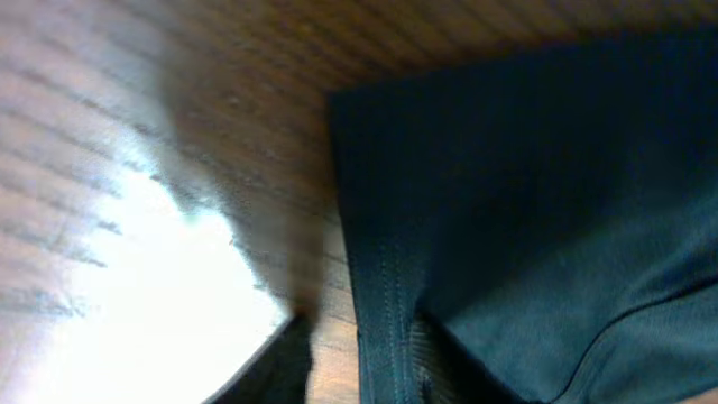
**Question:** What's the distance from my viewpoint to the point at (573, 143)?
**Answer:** roughly 0.077 m

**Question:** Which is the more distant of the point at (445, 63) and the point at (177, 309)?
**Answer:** the point at (177, 309)

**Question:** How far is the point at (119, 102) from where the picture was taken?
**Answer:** roughly 0.060 m

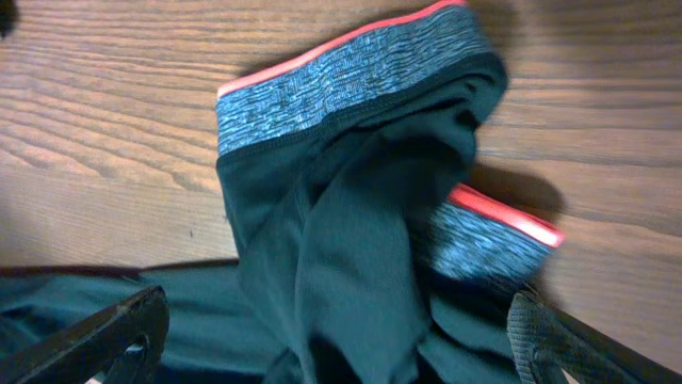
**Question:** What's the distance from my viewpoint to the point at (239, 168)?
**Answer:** roughly 0.206 m

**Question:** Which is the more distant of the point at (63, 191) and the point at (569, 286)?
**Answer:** the point at (63, 191)

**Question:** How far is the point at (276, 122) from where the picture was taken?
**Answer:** roughly 0.198 m

